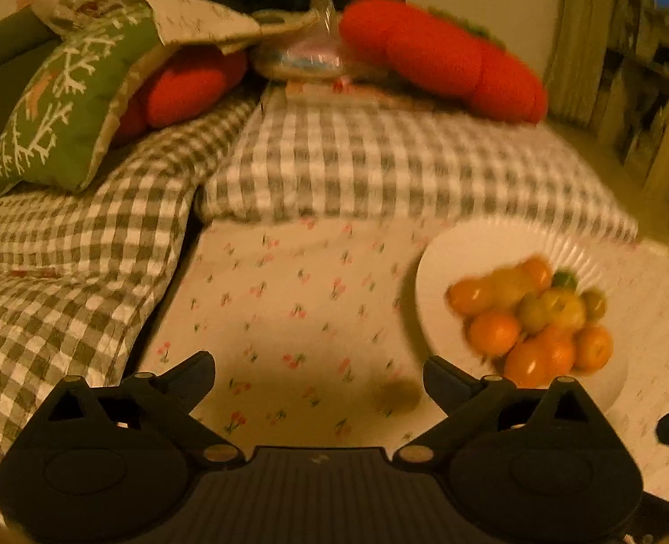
How far off is the spot at [153, 533] from whoever took this picture? 34 mm
Find the depth of the spot at [299, 193]. 331 mm
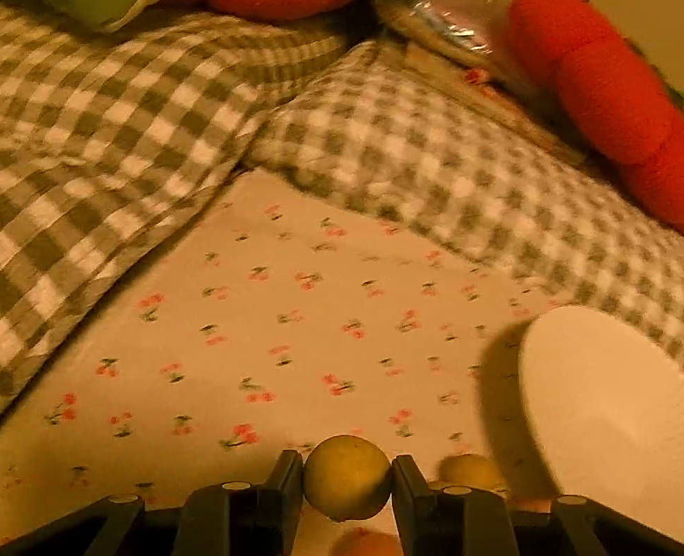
How far off is the spot at [110, 314] from whoever took this picture? 255 mm
Find the depth of the spot at [14, 248]. 205 mm
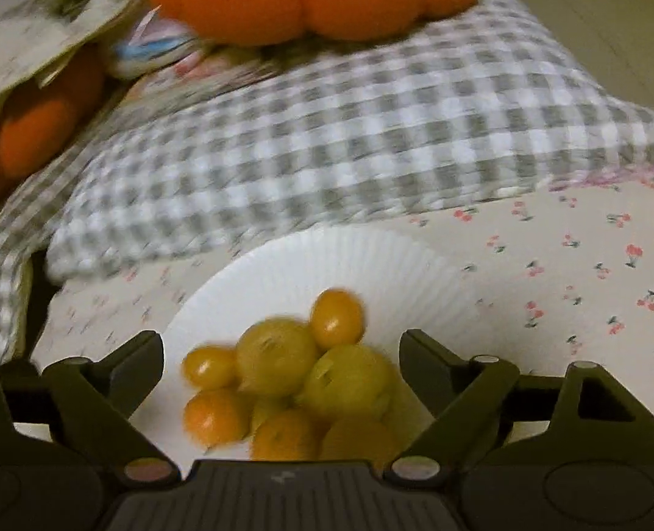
How far off is the spot at [456, 84] from whoever took this picture? 315 mm
Find the depth of the spot at [56, 285]. 432 mm
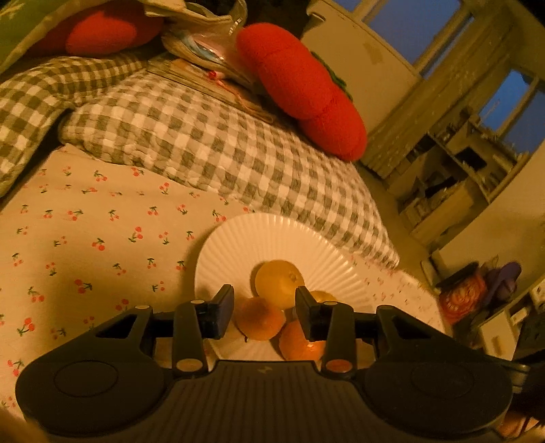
How far off is the spot at [112, 153] from whoever took this picture? 245 mm
Find the depth of the spot at [458, 148]. 1781 mm
